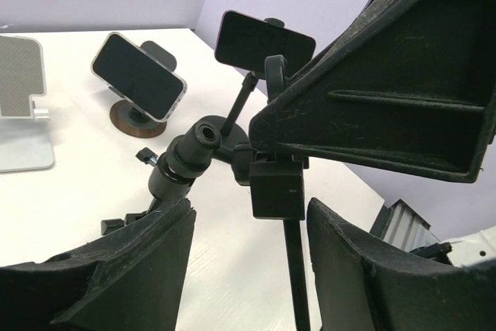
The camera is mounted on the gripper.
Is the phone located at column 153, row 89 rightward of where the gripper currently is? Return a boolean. False
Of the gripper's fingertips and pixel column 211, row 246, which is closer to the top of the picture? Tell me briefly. The gripper's fingertips are closer to the top edge than pixel column 211, row 246.
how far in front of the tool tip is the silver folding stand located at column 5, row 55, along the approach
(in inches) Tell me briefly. About 9.0 inches along the axis.
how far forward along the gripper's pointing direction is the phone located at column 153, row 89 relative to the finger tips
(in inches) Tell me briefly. Something like 11.4 inches.
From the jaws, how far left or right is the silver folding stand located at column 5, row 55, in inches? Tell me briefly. Around 11.3 inches to the left.
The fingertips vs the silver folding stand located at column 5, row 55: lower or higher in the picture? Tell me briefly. The fingertips are lower in the picture.
